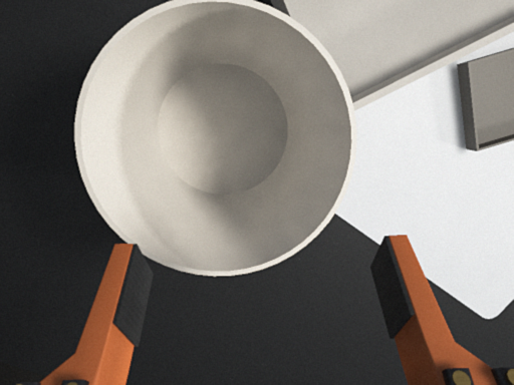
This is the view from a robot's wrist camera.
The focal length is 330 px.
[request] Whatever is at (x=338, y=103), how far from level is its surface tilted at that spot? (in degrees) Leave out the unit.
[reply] 88
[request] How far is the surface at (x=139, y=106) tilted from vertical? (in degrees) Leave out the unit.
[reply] 10
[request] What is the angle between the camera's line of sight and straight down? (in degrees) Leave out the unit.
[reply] 16
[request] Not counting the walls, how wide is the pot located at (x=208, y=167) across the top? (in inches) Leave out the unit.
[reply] 6.7
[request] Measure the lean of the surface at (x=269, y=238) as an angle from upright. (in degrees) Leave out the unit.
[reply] 5
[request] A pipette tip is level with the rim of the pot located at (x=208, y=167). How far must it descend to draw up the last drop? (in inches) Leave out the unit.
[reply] 5.4
